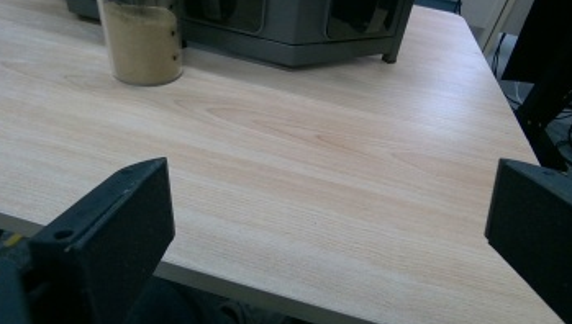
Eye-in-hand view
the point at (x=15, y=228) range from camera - 20.0cm.
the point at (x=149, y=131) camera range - 27.1cm.
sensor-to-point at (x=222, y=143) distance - 27.0cm.
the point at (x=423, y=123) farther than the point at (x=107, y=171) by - 9.4cm.
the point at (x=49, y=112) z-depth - 27.6cm.
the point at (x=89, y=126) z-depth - 26.7cm.
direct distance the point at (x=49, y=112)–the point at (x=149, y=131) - 8.0cm.
